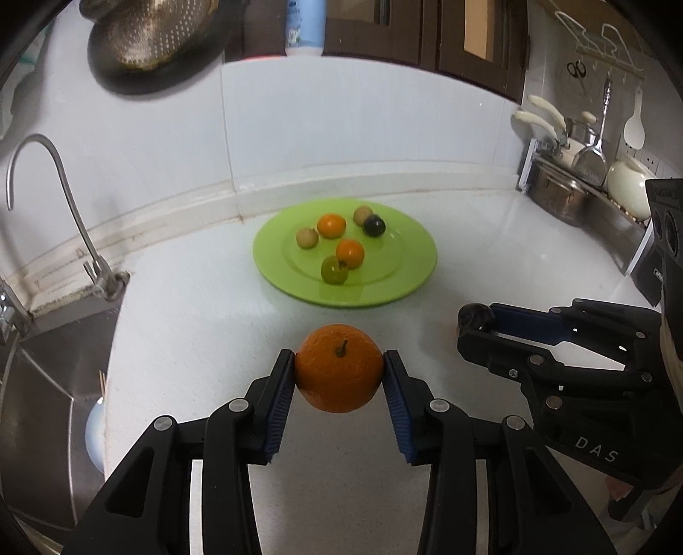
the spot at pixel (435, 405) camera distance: 8 cm.
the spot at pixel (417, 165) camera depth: 45 cm.
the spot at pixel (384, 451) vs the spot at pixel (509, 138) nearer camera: The spot at pixel (384, 451).
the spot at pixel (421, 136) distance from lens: 41 cm.
